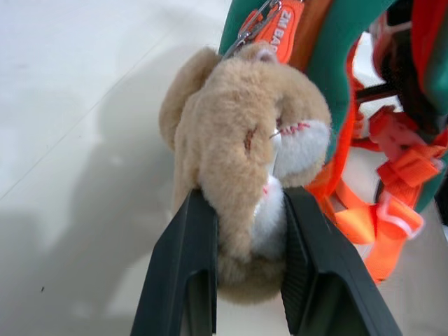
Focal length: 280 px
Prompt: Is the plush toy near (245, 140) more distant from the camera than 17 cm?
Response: no

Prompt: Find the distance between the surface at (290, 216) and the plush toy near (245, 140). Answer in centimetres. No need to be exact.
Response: around 2 cm

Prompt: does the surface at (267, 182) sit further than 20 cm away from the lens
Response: no

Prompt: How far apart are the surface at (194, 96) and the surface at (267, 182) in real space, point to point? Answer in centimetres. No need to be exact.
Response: around 4 cm

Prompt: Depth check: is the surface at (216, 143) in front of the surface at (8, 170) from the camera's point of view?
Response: yes

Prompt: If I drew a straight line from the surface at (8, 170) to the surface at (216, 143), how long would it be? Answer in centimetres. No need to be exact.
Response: around 22 cm

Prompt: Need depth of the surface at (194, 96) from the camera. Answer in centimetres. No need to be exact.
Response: around 9 cm

